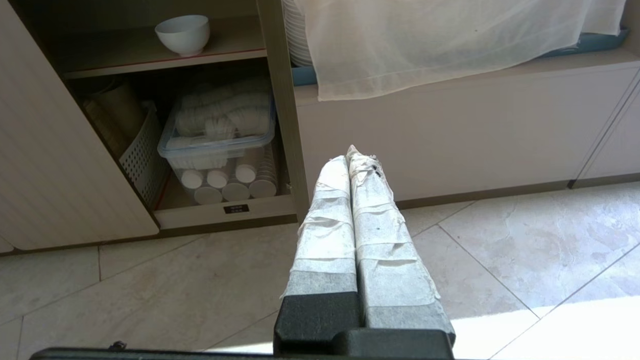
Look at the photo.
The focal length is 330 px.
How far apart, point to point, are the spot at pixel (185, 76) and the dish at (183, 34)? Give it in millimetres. Somewhere around 479 mm.
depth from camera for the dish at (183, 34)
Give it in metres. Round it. It's 0.69 m away.
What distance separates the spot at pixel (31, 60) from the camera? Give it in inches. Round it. I'd estimate 24 in.
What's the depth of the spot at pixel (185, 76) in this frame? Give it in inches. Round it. Its depth is about 45 in.
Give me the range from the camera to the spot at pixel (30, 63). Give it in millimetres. It's 603 mm away.
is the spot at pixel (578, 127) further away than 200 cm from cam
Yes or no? No.
